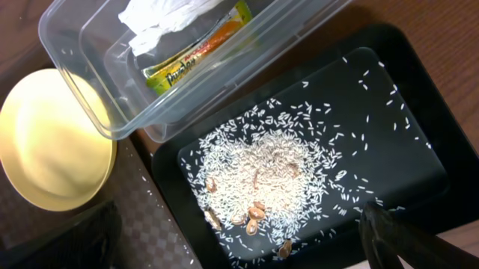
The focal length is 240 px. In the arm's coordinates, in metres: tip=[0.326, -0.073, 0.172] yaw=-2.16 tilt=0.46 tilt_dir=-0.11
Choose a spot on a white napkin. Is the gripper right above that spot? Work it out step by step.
White napkin: pixel (153, 18)
Where the gripper would land: (274, 161)
Gap right in the image ≈ -0.127 m
Gap up in the image ≈ 0.154 m
Image right, in the arm's axes = (cos(yaw), sin(yaw)) = (cos(-2.16), sin(-2.16)) = (-0.556, -0.831)
Image up, in the arm's axes = (-sin(yaw), cos(yaw)) = (0.831, -0.556)
Move = gap right × image right + gap up × image up = -0.127 × (-0.556, -0.831) + 0.154 × (0.831, -0.556) = (0.199, 0.020) m
Goal = tip + move = (0.326, -0.073) + (0.199, 0.020) = (0.525, -0.053) m
Distance to move = √(0.199² + 0.020²) = 0.200 m
Lined up (within 0.02 m)? 0.200 ≥ 0.02, so no
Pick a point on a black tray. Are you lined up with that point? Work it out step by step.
Black tray: pixel (439, 205)
Where the gripper would land: (274, 161)
Gap right in the image ≈ 0.158 m
Gap up in the image ≈ -0.036 m
Image right, in the arm's axes = (cos(yaw), sin(yaw)) = (cos(-2.16), sin(-2.16)) = (-0.556, -0.831)
Image up, in the arm's axes = (-sin(yaw), cos(yaw)) = (0.831, -0.556)
Move = gap right × image right + gap up × image up = 0.158 × (-0.556, -0.831) + (-0.036) × (0.831, -0.556) = (-0.118, -0.111) m
Goal = tip + move = (0.326, -0.073) + (-0.118, -0.111) = (0.208, -0.184) m
Distance to move = √((-0.118)² + (-0.111)²) = 0.162 m
Lined up (within 0.02 m)? 0.162 ≥ 0.02, so no
